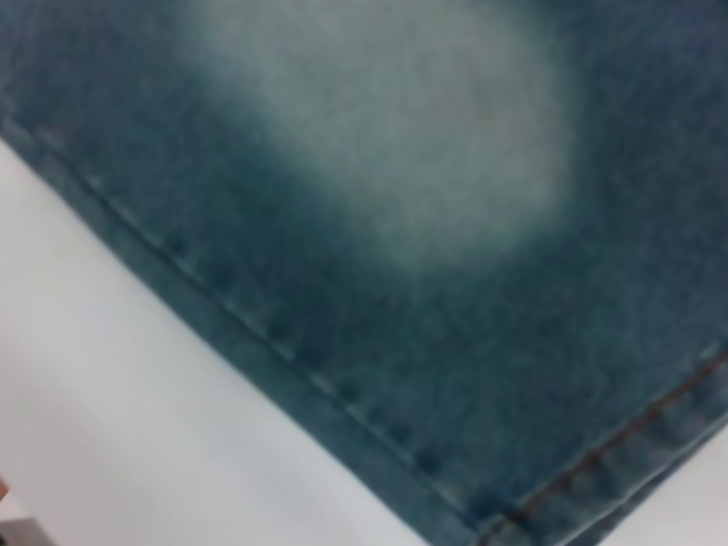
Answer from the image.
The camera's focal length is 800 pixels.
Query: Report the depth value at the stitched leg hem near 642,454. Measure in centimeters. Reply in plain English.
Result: Its depth is about 24.2 cm.
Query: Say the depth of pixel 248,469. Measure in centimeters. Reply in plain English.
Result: I'd say 27.8 cm.
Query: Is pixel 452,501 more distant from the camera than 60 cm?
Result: No.
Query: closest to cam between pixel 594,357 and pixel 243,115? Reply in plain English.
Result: Pixel 594,357 is nearer.
